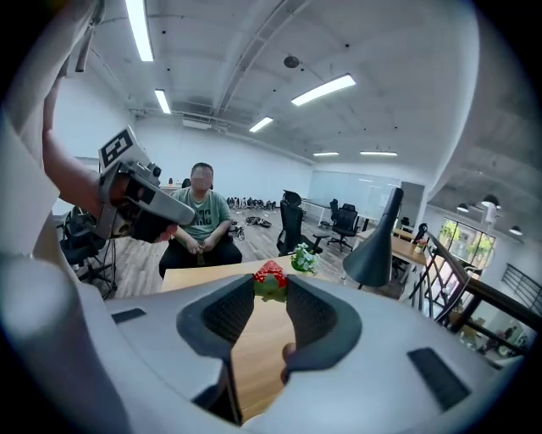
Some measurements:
### quick q: the red strawberry @ (x=268, y=280) farther from cam than the spot at pixel (x=346, y=104)? Return JSON.
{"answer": false}

### quick q: the spot at pixel (x=362, y=207) farther from cam than the spot at pixel (x=319, y=196)? Return JSON.
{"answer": false}

### quick q: the spot at pixel (x=306, y=141) farther from cam than the spot at pixel (x=230, y=128)? Return JSON.
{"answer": true}

### Checking: how far is the spot at pixel (x=328, y=223) from my camera right now, in feet? Roughly is fine. Return JSON.
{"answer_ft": 14}

### Straight-line distance, the spot at pixel (x=346, y=104) to the red strawberry @ (x=268, y=280), in feet? Roughly is fine. Return JSON.
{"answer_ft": 13}

